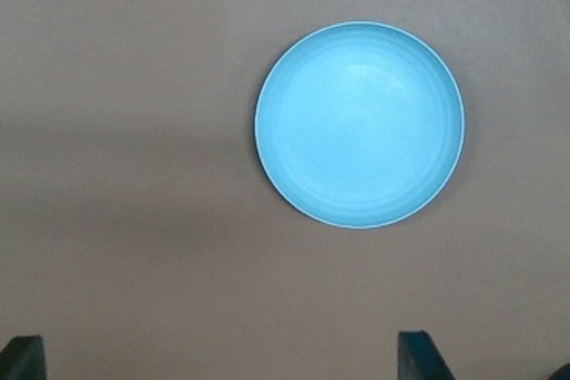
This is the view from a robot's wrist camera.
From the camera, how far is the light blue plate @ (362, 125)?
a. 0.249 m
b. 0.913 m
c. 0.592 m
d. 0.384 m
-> c.
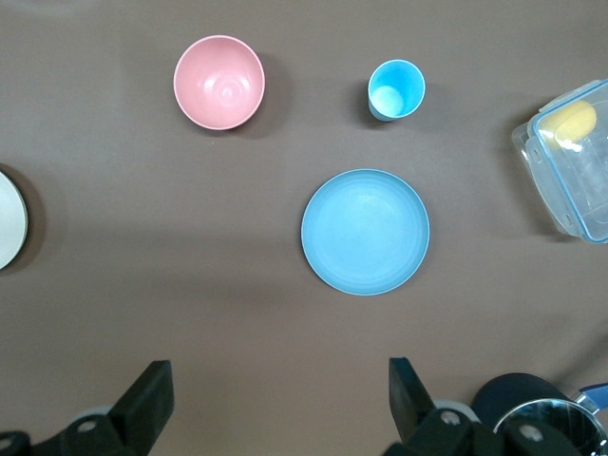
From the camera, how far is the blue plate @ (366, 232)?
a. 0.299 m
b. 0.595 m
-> b.
